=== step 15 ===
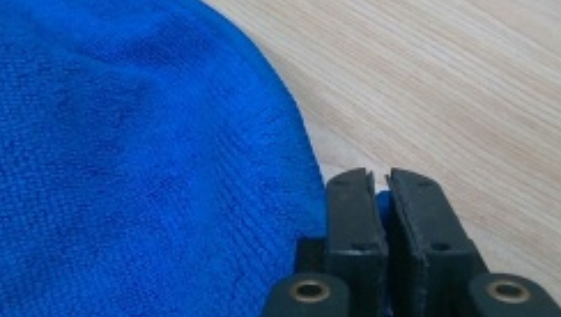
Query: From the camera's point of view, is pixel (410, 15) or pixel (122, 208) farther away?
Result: pixel (410, 15)
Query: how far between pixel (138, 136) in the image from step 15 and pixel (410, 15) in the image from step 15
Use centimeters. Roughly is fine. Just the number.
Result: 12
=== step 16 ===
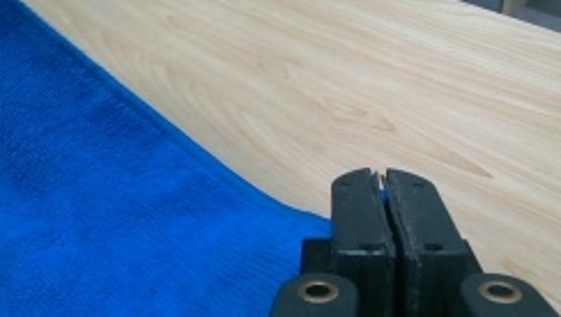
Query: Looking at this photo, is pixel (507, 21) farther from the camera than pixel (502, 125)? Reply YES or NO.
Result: YES
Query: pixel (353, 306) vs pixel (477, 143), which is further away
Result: pixel (477, 143)
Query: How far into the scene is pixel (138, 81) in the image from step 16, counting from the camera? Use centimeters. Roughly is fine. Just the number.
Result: 41
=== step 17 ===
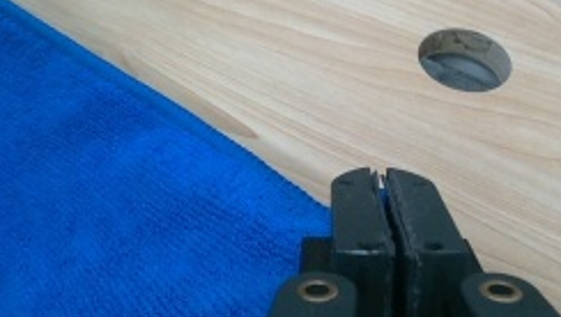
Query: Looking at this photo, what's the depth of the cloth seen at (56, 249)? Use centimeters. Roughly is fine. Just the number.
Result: 20
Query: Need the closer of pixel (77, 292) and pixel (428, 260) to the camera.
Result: pixel (428, 260)
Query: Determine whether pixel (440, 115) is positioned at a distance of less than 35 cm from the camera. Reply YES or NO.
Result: YES
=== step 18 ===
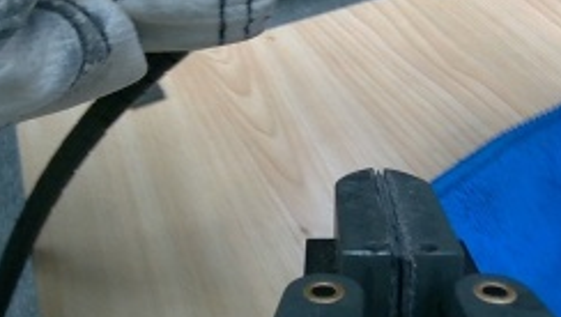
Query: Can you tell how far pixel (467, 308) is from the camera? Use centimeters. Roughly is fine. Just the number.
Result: 6
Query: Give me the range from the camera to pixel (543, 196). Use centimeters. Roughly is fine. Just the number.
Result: 22
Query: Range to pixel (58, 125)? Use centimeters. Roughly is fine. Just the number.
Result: 31
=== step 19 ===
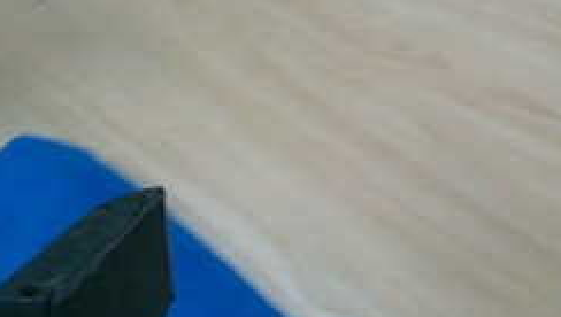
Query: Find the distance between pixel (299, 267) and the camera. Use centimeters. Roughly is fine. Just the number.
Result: 20
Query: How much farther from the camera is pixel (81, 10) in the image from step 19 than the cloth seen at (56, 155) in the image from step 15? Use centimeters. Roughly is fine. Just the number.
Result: 21
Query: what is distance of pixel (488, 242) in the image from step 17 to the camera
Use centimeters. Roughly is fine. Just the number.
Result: 19
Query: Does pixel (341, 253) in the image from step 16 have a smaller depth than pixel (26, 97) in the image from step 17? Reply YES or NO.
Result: YES
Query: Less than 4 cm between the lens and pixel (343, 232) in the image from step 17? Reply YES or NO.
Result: NO
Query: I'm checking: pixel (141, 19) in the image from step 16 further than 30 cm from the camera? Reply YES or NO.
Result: YES
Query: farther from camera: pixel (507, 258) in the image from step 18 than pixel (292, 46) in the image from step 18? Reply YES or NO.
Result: NO
